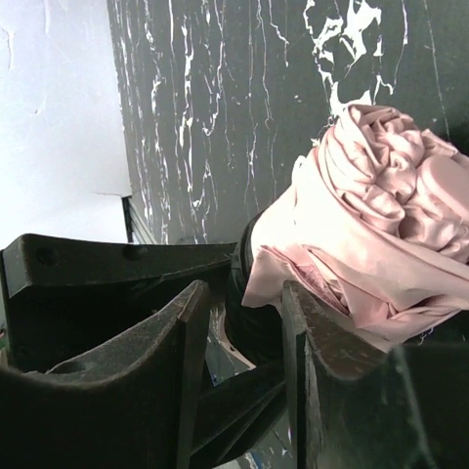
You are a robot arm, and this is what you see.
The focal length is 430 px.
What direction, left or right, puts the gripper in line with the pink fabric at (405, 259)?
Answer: For the pink fabric at (405, 259), it's right.
